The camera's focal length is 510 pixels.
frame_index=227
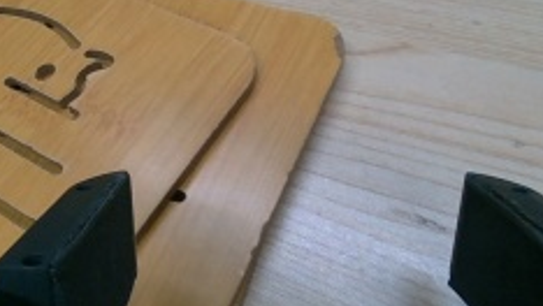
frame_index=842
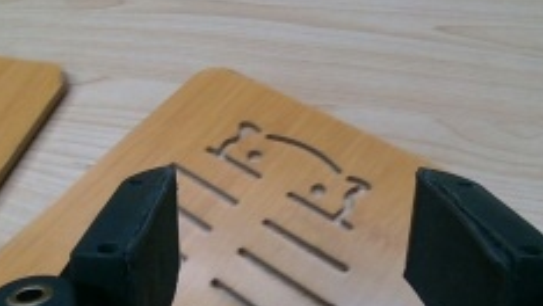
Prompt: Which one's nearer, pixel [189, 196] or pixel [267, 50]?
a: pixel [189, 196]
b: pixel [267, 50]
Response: a

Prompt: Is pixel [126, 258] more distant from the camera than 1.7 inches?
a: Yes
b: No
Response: a

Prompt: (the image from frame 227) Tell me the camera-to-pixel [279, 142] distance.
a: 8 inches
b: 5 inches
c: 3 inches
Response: b

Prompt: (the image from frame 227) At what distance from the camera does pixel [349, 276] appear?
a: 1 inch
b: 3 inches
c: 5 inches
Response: c

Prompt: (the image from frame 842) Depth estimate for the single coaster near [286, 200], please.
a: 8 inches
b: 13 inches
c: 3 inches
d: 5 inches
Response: a

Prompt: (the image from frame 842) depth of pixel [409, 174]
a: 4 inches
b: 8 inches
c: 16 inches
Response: b

